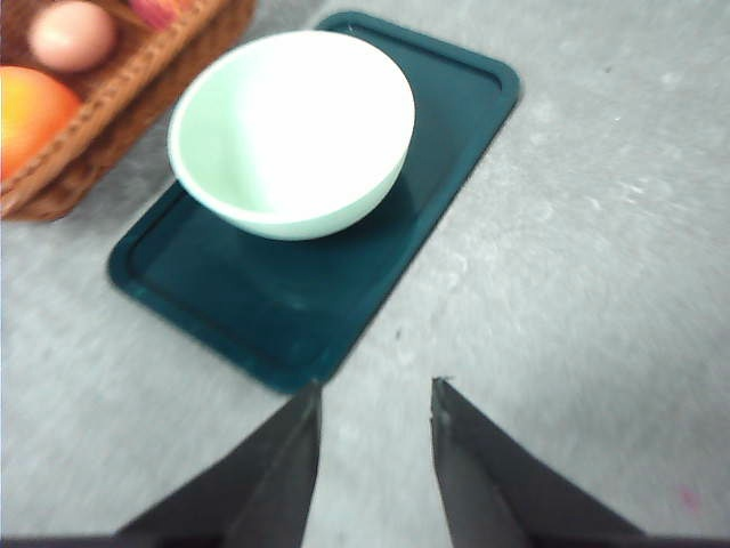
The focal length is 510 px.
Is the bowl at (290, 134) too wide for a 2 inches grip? yes
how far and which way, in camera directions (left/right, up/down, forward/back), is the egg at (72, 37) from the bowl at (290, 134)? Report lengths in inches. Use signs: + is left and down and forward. (6.5, -3.2, 1.7)
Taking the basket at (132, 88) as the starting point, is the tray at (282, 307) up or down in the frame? down
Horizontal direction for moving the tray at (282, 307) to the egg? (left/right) left
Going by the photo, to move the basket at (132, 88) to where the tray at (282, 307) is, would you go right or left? right
